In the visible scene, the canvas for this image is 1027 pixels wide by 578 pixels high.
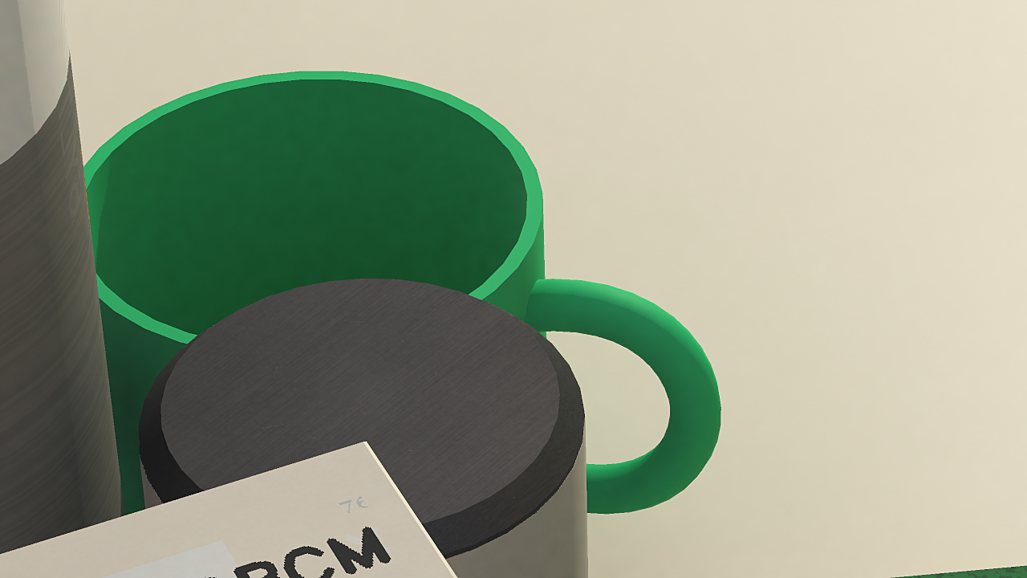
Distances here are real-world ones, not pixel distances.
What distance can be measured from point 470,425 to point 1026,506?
186 millimetres

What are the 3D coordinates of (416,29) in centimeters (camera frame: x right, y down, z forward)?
(-2.3, -6.3, 90.3)

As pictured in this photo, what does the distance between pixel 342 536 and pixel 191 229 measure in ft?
0.809

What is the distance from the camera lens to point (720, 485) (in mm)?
767

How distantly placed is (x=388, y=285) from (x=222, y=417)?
43 millimetres

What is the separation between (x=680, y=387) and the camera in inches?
27.93

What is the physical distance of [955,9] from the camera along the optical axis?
35.58 inches

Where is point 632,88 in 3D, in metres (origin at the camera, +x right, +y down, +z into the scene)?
(0.028, -0.047, 0.881)

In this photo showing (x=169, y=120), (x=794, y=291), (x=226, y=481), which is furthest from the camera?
(x=794, y=291)

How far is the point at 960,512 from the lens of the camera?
0.759 m

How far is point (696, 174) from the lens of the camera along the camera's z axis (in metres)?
0.853

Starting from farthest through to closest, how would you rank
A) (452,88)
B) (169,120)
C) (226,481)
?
(452,88) → (169,120) → (226,481)

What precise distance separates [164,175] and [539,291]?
8.8 centimetres

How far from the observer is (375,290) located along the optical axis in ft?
2.106

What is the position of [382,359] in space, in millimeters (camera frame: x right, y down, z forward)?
(-22, 12, 627)

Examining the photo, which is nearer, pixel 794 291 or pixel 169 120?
pixel 169 120

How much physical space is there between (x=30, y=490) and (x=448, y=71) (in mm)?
275

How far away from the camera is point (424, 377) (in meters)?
0.623

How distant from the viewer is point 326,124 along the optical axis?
757mm

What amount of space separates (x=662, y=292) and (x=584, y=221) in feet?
0.103

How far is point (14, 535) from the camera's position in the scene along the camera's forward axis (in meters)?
0.637

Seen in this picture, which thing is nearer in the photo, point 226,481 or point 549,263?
point 226,481

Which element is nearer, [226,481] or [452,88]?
[226,481]
